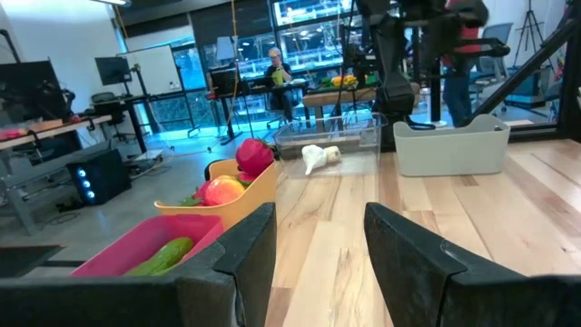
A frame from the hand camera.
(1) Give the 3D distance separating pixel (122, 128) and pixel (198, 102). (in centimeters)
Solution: 120.6 centimeters.
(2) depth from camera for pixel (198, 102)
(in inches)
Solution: 175.4 inches.
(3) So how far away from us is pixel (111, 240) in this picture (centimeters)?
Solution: 246.3 centimeters.
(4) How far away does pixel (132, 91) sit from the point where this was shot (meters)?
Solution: 4.268 meters.
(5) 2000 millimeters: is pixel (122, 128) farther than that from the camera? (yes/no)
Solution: Yes.
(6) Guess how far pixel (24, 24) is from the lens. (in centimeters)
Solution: 354.9 centimeters.
